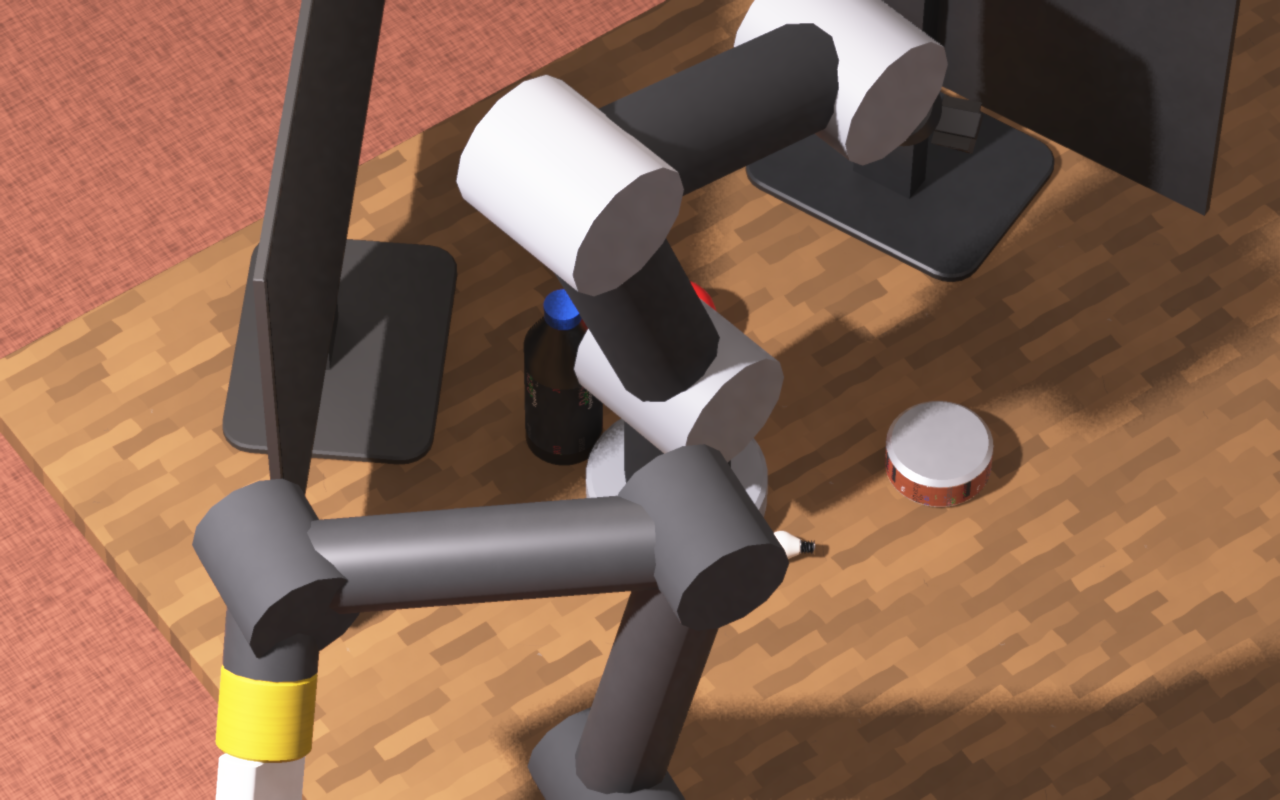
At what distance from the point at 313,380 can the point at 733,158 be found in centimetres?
42.8

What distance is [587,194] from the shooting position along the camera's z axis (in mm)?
3639

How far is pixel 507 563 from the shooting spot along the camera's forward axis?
3563 millimetres

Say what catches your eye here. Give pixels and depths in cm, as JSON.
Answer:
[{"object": "bottle", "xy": [558, 388], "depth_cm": 408.4}]

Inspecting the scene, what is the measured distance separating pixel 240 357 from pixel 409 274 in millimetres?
159

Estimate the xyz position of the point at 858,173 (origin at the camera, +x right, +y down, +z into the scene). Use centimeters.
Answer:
(18.1, -18.8, 433.5)

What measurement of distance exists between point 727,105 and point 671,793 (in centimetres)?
49.6

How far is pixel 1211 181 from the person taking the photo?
4.122 metres

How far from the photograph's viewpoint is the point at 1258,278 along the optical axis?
14.055ft

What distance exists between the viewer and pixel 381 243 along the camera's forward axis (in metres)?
4.288

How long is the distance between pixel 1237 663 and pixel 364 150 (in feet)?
4.902

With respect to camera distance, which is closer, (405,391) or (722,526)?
(722,526)

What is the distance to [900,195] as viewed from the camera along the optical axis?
170.13 inches

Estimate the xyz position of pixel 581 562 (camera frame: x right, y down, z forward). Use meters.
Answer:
(-0.040, 0.111, 3.558)

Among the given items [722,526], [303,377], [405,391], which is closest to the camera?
[722,526]

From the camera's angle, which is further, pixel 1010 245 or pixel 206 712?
pixel 206 712

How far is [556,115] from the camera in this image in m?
3.674

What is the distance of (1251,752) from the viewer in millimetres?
4006
